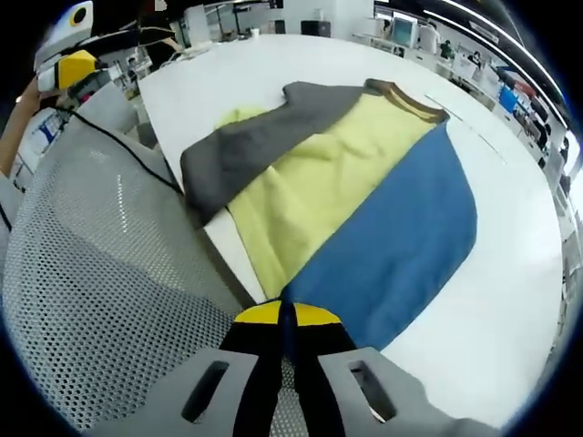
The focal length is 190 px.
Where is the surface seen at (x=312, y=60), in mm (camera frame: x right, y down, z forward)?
(78, -492, 442)

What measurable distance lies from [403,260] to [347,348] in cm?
10.2

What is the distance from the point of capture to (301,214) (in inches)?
5.72

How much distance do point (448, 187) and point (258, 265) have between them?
22.7cm

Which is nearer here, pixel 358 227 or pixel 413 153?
pixel 358 227

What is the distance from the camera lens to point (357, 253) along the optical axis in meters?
0.133

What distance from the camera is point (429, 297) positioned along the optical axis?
0.121 m

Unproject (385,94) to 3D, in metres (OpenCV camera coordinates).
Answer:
(0.198, -0.254, 0.291)

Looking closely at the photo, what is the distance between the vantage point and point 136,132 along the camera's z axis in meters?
0.994

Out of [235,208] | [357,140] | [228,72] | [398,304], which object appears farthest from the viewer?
[228,72]

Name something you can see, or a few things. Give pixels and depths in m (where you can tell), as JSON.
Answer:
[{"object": "folded garment", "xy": [363, 200], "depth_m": 0.155}, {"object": "mesh chair", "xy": [99, 300]}, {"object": "white worktop", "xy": [510, 300]}]

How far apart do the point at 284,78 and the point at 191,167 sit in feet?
1.070

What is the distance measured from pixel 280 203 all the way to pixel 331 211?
0.046 metres

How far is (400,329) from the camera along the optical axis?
11.3 centimetres

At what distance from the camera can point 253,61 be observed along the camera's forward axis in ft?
1.560

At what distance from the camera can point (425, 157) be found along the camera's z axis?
0.624 feet

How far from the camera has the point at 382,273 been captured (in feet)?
0.427

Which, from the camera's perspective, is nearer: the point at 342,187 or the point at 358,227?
the point at 358,227
